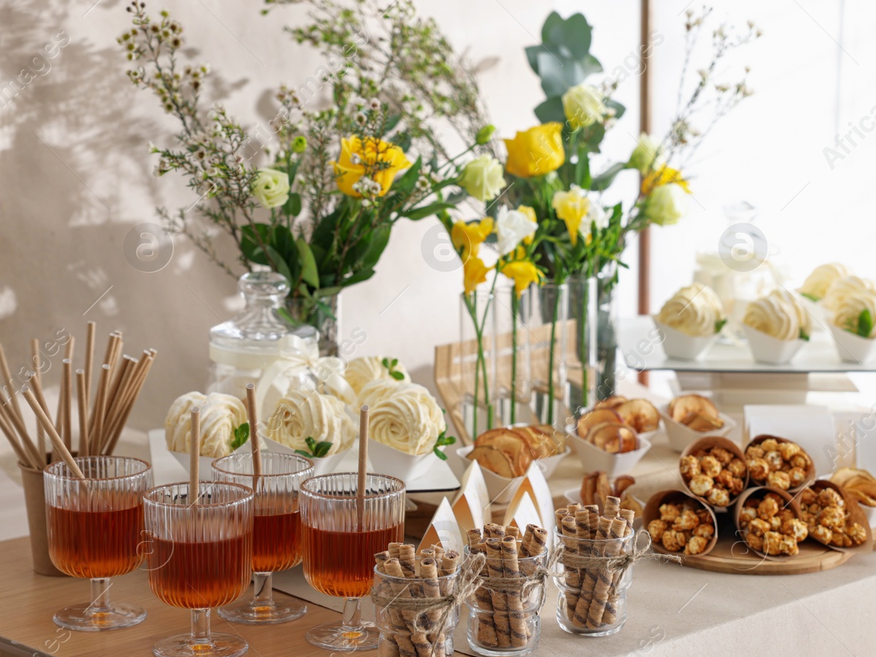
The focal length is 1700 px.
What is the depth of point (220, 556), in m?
1.217
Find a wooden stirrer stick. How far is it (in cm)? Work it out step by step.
Position in the image: (362, 466)
Edges: (361, 530), (364, 405)
Size in the image = √((364 - 361)² + (530 - 405)²) = 125 px
True size ≈ 9.2 cm
Depth = focal length · true size / size in the image = 1700 · 9.2 / 125 = 125.1 cm
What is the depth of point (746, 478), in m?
1.494
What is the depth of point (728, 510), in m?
1.521
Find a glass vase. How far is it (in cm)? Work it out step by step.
Position in the image: (479, 362)
Edges: (476, 289), (481, 432)
Size in the image = √((481 - 476)² + (432 - 289)²) = 143 px
True size ≈ 14.4 cm
Depth = focal length · true size / size in the image = 1700 · 14.4 / 143 = 171.2 cm
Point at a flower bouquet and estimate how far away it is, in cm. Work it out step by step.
Position in the image: (578, 190)
Edges: (543, 419), (689, 12)
Size in the image = √((689 - 543)² + (419 - 12)²) = 432 px
True size ≈ 45.6 cm
Depth = focal length · true size / size in the image = 1700 · 45.6 / 432 = 179.4 cm
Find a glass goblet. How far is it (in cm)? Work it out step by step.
Position in the image: (268, 531)
Edges: (268, 623), (269, 452)
Size in the image = √((269 - 268)² + (623 - 452)²) = 171 px
True size ≈ 13.1 cm
Depth = focal length · true size / size in the image = 1700 · 13.1 / 171 = 130.2 cm
